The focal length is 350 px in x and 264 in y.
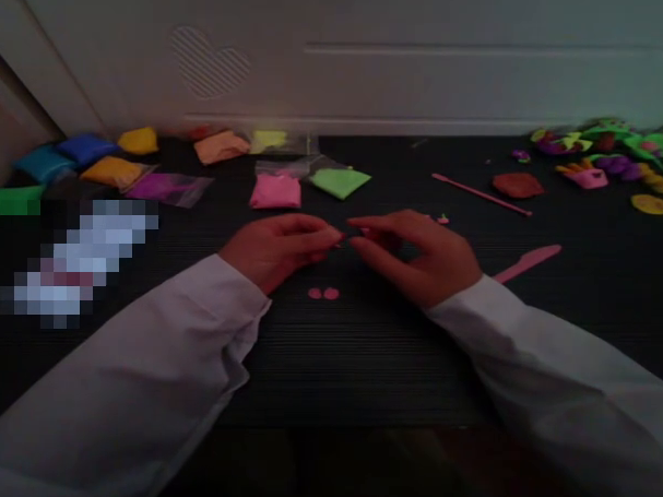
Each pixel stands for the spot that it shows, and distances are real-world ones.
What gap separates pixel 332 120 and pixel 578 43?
332mm

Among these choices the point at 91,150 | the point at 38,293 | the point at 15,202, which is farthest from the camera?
the point at 91,150

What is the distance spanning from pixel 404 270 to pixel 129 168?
1.005ft

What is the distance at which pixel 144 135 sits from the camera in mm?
359

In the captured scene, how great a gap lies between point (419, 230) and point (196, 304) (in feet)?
0.547

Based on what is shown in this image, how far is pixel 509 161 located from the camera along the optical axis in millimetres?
431

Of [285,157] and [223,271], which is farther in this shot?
[285,157]

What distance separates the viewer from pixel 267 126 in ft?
1.311

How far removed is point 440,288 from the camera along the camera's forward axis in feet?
0.842

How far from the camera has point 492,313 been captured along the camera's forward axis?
24.9cm

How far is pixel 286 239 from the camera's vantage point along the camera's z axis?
0.248 meters

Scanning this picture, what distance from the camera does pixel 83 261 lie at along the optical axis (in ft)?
0.925

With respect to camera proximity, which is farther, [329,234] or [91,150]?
[91,150]

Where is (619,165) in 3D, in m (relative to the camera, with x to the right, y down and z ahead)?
(0.320, -0.128, 0.438)

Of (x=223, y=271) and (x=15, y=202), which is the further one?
(x=15, y=202)

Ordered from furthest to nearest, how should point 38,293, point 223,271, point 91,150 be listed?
point 91,150
point 38,293
point 223,271

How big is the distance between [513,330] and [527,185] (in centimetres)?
23.7

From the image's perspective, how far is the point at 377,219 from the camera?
0.260 meters

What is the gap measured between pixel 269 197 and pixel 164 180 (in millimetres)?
114

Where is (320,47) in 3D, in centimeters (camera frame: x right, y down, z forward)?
(-1.2, -32.7, 38.7)

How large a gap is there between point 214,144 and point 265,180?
0.094 metres

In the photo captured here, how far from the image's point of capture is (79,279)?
0.925ft

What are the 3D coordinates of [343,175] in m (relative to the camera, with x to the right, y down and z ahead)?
(0.012, -0.105, 0.375)
